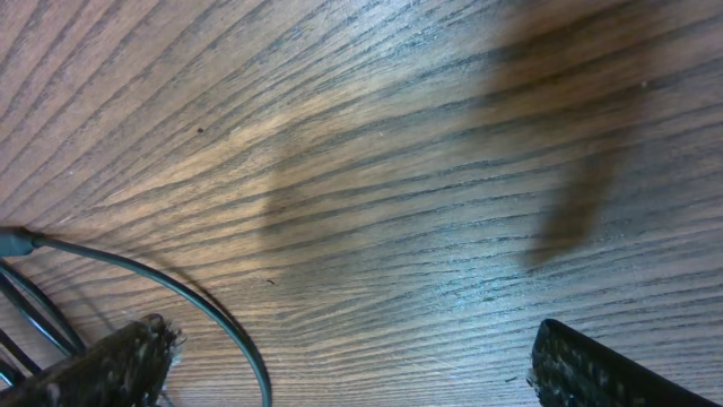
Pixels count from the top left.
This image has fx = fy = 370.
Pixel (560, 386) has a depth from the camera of 83 millimeters.
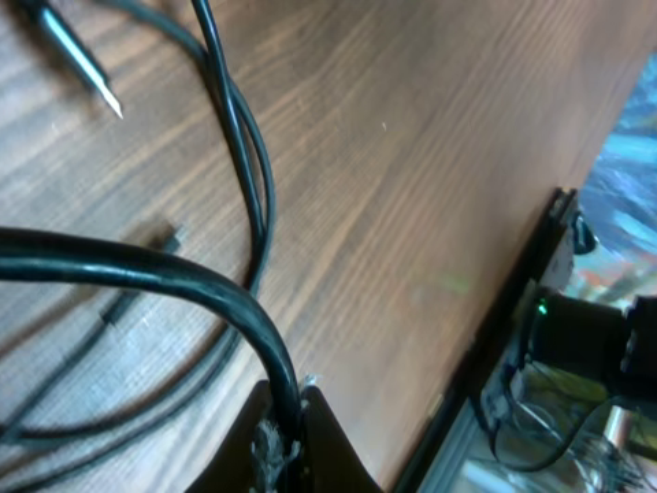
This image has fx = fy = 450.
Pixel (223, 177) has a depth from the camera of 173 millimeters.
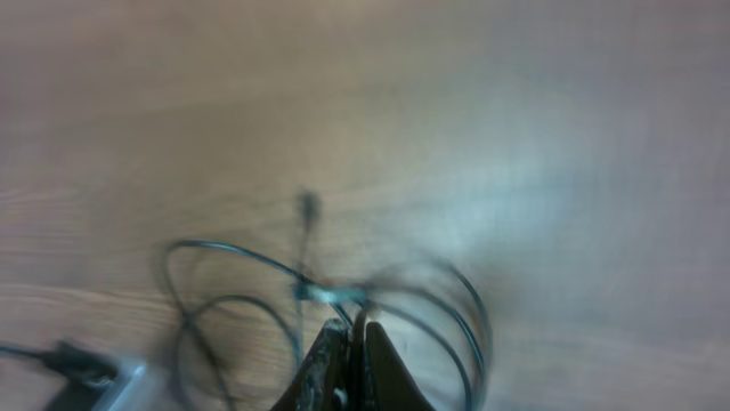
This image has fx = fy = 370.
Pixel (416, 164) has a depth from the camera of 328 millimeters.
